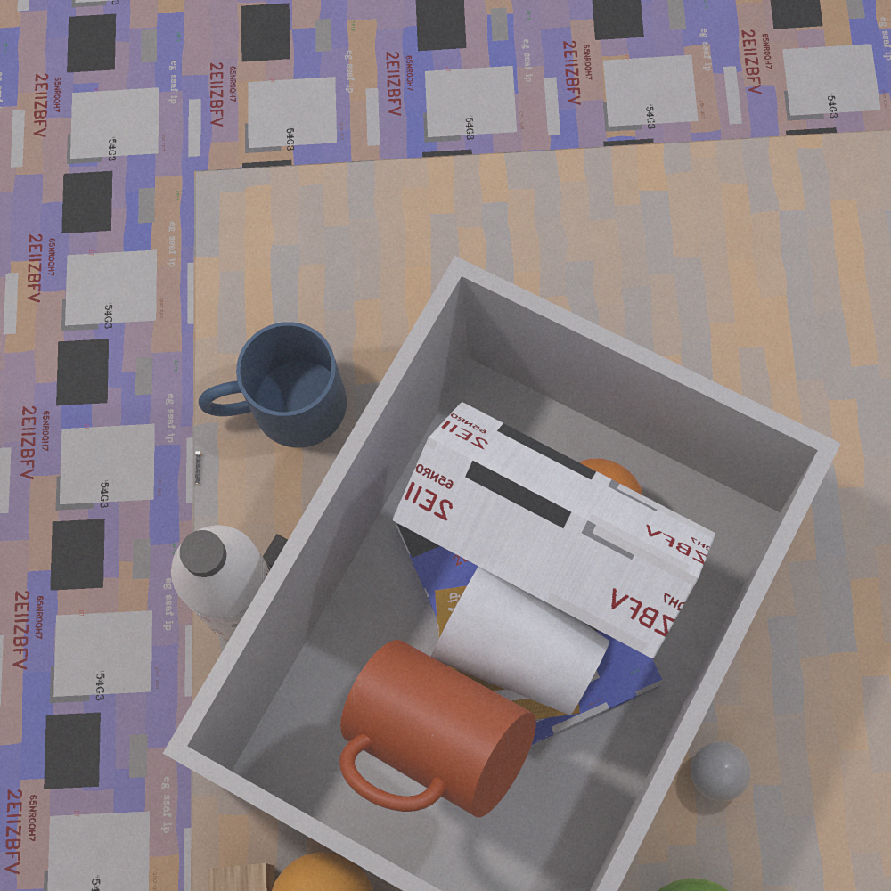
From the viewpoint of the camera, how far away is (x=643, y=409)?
3.901 ft

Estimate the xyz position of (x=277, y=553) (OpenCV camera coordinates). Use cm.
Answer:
(-13.0, 8.4, 122.9)

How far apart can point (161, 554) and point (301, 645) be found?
1.024 meters

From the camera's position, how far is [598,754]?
1194 millimetres

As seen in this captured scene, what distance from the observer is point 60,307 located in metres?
2.323

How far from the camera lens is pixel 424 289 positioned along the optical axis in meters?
1.315

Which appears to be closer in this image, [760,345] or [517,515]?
[517,515]

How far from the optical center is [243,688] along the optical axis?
1113 millimetres

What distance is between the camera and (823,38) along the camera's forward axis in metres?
2.397

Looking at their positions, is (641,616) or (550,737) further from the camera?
(550,737)

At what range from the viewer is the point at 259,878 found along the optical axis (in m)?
1.141

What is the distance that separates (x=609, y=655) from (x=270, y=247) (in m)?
0.442

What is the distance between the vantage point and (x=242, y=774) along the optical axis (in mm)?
1202

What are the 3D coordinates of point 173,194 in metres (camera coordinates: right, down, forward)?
(-0.406, -0.374, 2.369)

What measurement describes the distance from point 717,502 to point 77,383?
128.5 cm

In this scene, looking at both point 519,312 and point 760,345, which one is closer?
point 519,312

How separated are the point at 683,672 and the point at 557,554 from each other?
221 millimetres
